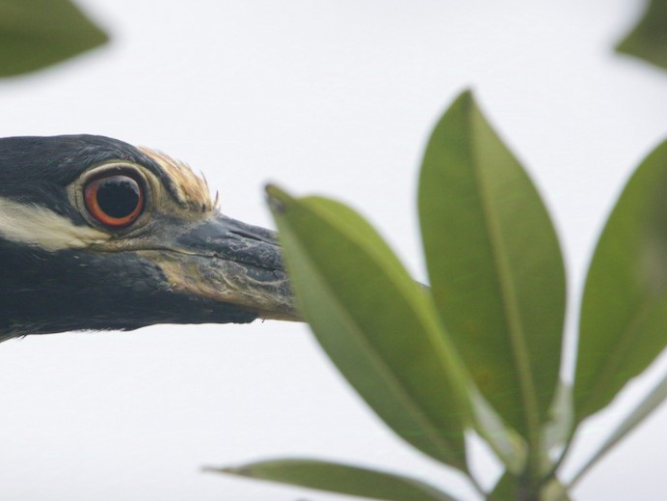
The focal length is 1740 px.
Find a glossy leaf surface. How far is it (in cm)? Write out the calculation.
Location: (493, 265)
Edges: (454, 102), (534, 436)
Span in pixels = √((534 - 454)² + (436 - 102)²) = 343 px
True span ≈ 9.3 cm
Distance from the camera = focal length × true span / span in pixels = 1740 × 9.3 / 343 = 47.2 cm
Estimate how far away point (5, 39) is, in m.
0.431
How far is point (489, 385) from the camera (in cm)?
47.2
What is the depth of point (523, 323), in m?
0.471
